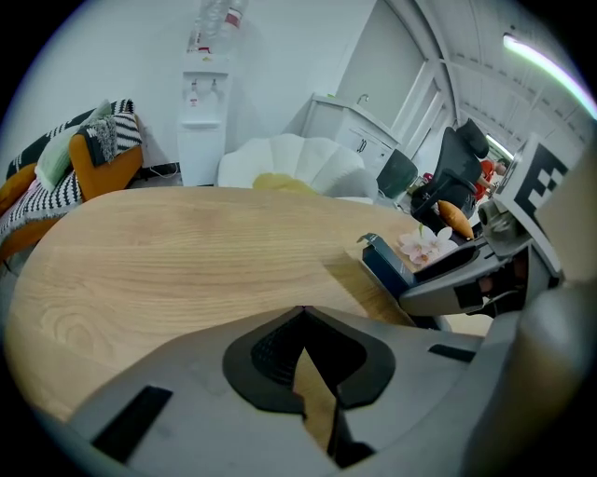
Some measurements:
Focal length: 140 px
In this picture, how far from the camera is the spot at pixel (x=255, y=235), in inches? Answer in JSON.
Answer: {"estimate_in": 6.1}
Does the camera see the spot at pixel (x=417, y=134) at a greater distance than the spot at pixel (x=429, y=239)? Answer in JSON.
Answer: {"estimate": true}
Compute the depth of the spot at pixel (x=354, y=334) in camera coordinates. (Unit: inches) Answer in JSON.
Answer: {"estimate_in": 2.5}
